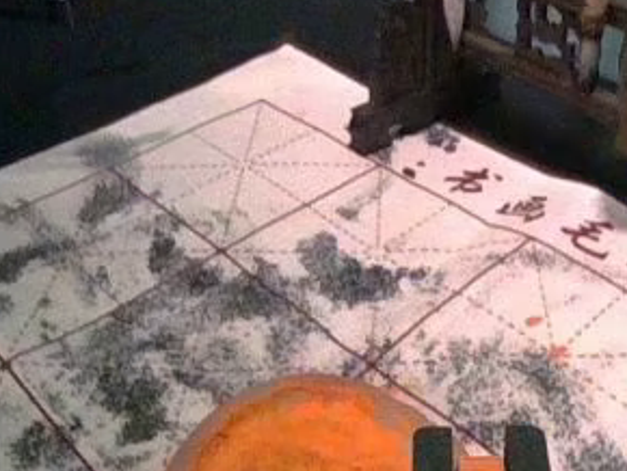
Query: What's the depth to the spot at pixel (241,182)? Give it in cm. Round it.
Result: 43 centimeters.
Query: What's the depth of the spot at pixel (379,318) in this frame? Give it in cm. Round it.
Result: 35 centimeters.
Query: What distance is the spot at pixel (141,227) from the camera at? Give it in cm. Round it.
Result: 41 centimeters.
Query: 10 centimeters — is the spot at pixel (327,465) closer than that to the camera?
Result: Nope.
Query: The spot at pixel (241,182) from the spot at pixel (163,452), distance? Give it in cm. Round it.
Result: 16 centimeters.
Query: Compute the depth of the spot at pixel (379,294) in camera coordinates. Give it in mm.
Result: 361 millimeters.
